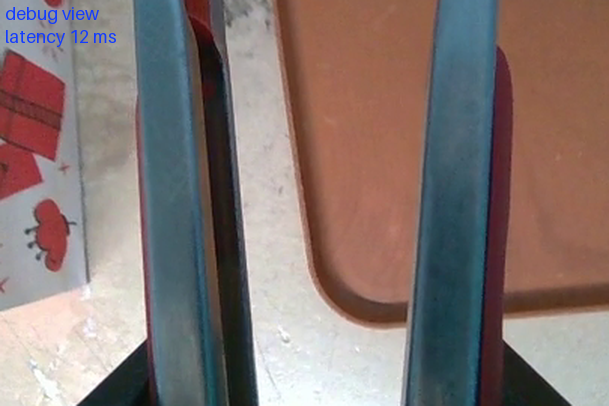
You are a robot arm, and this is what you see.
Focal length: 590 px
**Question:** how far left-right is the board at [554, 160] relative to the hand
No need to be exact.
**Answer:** Something like 108 millimeters to the right.

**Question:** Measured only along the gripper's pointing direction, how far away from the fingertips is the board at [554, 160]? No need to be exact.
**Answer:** 169 millimeters ahead.

